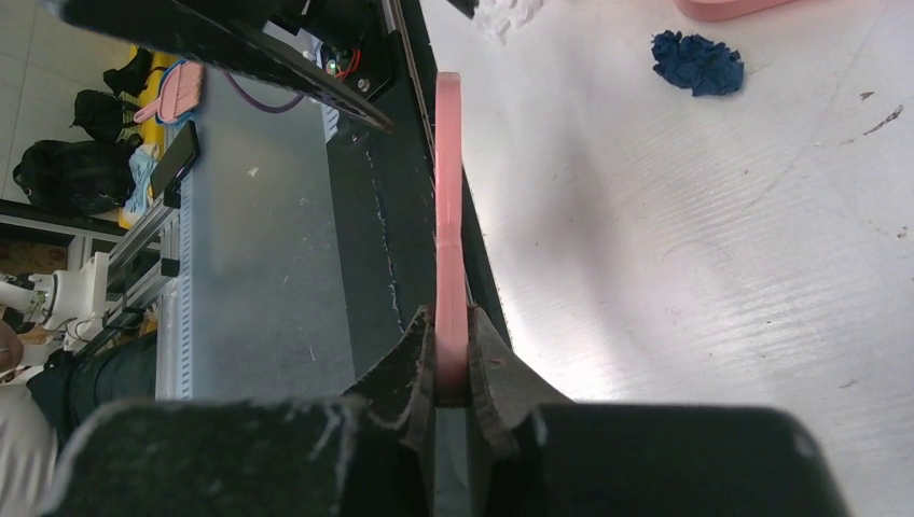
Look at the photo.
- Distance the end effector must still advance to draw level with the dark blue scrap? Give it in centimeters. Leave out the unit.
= 17.6
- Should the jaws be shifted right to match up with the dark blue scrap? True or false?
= true
